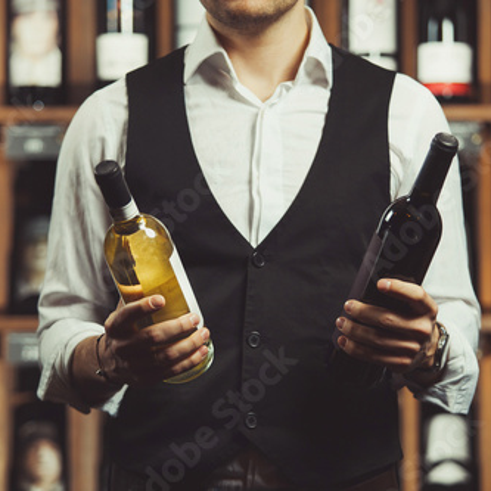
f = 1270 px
Next, the distance between the white wine bottle at pixel (146, 258) and the wristwatch at pixel (440, 350). [metres] Return JSON.
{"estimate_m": 0.35}
What's the distance to the white wine bottle at pixel (146, 258) from the camera position, in metres? Return JSON.
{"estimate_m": 1.42}
Looking at this photo, what's the depth of the red wine bottle at pixel (398, 254), in metres? Return JSON.
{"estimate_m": 1.36}
Please estimate how far point (353, 117) lies from the red wine bottle at pixel (398, 254). [metres] Return JSON.
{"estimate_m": 0.23}
